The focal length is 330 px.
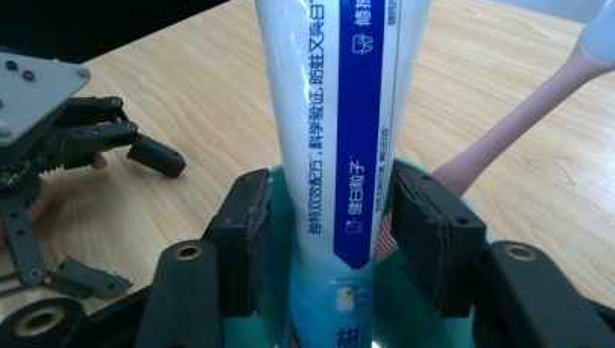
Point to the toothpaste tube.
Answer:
(336, 131)

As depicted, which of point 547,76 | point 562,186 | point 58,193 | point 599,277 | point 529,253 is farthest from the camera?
point 547,76

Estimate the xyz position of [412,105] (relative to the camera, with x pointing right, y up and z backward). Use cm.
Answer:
(9.1, 5.9, -28.8)

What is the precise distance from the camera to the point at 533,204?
0.213 m

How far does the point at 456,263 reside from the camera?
0.072 meters

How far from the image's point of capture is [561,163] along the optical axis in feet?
0.756

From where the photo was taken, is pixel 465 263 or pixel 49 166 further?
pixel 49 166

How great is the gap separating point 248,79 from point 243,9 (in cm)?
17.1

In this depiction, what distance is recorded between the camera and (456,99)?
0.287 m

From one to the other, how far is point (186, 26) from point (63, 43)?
36.12 inches

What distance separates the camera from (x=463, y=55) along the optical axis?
1.072ft

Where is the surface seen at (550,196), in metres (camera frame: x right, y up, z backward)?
(0.158, -0.015, -0.215)

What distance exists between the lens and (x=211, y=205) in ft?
0.799

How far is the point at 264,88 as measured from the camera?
0.331 metres

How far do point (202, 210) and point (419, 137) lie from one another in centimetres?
17.7

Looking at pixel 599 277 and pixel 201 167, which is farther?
pixel 201 167

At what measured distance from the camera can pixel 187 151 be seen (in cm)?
28.5

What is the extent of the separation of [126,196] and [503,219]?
0.892ft
